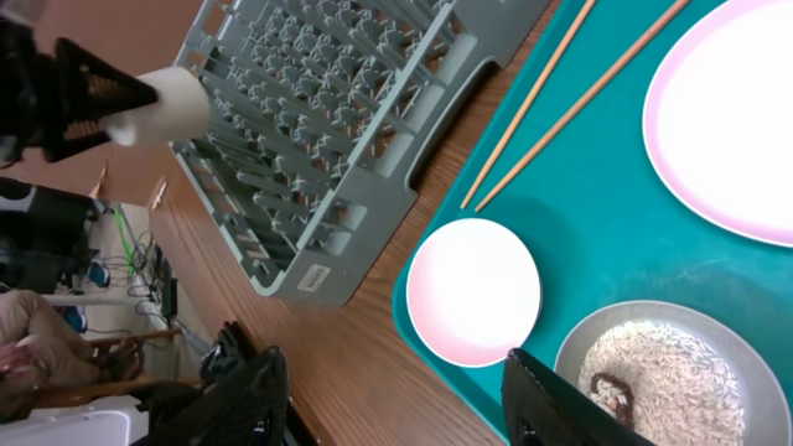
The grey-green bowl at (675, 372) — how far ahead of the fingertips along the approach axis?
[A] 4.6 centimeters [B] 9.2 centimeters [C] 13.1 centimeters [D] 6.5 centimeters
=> [C] 13.1 centimeters
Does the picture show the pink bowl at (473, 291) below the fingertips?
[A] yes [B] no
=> [B] no
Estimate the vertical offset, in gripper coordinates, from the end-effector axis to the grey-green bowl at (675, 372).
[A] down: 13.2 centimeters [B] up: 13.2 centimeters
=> [A] down: 13.2 centimeters
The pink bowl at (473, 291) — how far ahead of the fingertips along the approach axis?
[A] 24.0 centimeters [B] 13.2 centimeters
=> [A] 24.0 centimeters
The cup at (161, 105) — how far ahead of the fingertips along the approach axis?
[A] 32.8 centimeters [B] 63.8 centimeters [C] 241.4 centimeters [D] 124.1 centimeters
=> [A] 32.8 centimeters
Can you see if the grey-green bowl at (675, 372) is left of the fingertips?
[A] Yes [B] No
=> [B] No
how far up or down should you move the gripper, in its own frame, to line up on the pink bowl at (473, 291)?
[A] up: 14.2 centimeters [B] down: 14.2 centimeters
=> [B] down: 14.2 centimeters
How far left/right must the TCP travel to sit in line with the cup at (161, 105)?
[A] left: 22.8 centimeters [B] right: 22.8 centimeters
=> [A] left: 22.8 centimeters
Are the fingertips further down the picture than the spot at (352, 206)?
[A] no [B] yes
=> [B] yes
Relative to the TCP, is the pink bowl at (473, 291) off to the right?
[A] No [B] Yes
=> [B] Yes
